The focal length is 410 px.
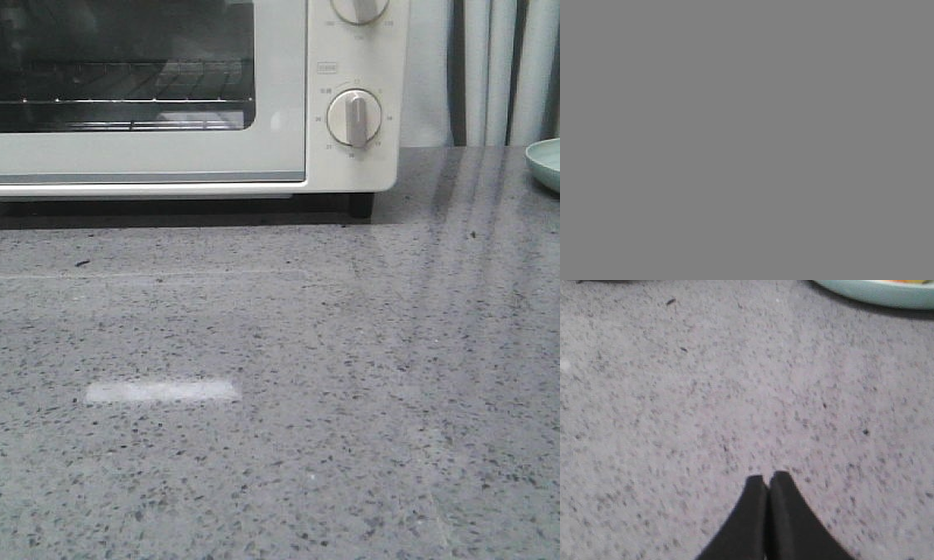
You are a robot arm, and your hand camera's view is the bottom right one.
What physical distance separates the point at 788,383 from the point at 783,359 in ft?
0.085

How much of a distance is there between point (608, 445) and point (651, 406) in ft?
0.107

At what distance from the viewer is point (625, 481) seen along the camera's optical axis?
0.183 metres

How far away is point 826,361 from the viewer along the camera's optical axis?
9.99 inches

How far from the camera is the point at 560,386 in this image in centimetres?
23.8

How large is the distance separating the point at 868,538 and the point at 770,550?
0.080 metres

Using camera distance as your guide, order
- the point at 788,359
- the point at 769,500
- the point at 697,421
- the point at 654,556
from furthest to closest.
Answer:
the point at 788,359 > the point at 697,421 > the point at 654,556 > the point at 769,500

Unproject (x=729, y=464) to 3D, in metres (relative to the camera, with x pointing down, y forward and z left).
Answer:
(0.020, 0.189, 0.008)

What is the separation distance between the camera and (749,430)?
0.676 ft

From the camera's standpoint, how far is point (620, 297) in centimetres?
32.9

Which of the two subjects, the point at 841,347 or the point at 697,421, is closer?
the point at 697,421

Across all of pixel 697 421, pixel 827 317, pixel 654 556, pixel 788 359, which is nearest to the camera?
pixel 654 556

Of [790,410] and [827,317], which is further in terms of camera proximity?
[827,317]

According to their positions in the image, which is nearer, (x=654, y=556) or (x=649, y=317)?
(x=654, y=556)

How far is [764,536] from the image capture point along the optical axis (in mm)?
86

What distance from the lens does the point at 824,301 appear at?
32.2 cm

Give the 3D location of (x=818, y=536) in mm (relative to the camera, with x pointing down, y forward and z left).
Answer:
(23, 81, -14)

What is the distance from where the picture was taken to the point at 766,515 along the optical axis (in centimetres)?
9.2

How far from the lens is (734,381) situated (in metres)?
0.240

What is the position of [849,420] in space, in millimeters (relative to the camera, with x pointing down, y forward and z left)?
(0, 211, -54)

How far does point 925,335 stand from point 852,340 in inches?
2.10

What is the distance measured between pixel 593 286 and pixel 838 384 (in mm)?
230

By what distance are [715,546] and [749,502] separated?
0.018 metres
